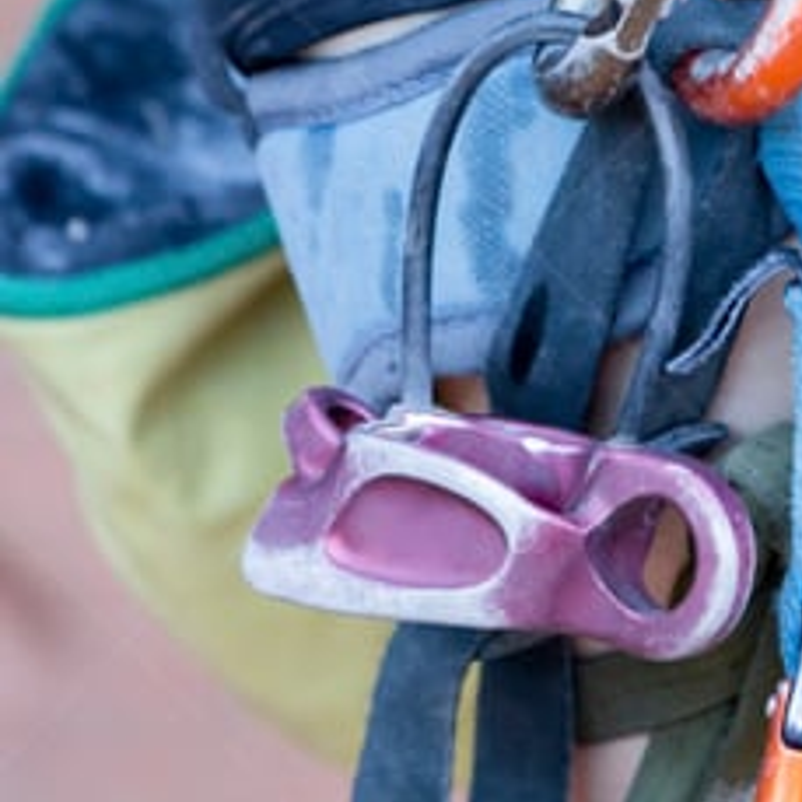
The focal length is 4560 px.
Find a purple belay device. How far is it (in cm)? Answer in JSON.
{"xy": [502, 530], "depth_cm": 79.8}
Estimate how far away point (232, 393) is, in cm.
104.0
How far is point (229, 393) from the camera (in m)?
1.039
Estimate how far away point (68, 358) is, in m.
1.019
